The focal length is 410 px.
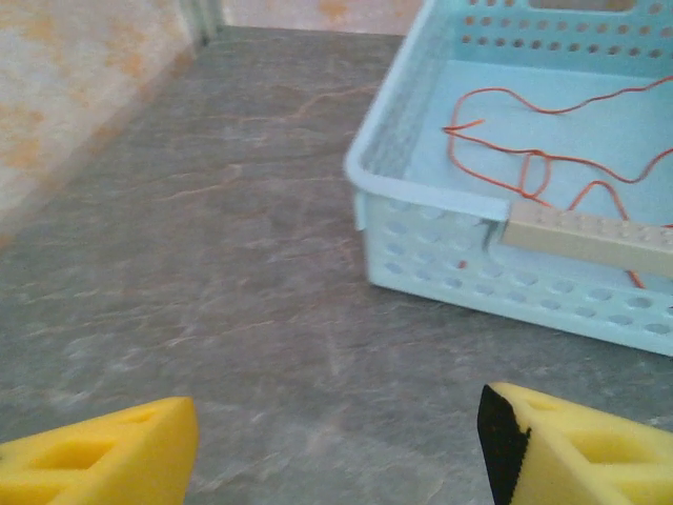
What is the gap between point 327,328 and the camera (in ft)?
0.71

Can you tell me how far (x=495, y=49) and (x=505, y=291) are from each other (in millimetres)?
270

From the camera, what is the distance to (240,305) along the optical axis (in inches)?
9.03

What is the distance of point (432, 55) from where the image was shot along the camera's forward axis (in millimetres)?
298

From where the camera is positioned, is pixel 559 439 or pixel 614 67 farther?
pixel 614 67

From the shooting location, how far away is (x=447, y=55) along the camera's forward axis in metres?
0.36

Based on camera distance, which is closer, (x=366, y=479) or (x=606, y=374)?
(x=366, y=479)

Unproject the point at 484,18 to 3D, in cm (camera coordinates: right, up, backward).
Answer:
(13.0, 20.0, -34.9)

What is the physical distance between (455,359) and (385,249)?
0.06m

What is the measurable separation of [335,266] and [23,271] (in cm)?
19.6

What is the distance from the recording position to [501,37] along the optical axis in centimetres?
35.5

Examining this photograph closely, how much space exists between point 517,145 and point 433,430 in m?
0.21

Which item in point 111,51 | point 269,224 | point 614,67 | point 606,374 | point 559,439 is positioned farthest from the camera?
point 111,51

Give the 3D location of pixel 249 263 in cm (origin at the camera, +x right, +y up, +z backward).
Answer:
(-4.9, -0.6, -24.8)

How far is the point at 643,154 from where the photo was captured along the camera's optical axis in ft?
0.92

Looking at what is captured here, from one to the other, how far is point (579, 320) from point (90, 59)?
407 millimetres

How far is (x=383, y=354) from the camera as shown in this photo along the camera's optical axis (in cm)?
20.5

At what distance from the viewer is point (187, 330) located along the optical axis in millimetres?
221

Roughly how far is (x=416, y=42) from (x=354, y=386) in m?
0.20

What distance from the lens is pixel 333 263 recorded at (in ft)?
0.80

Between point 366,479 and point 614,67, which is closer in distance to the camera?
point 366,479

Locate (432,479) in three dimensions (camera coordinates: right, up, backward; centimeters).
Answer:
(4.2, -9.3, -16.9)

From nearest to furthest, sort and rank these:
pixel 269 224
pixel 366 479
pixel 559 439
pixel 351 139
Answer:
pixel 559 439 → pixel 366 479 → pixel 269 224 → pixel 351 139
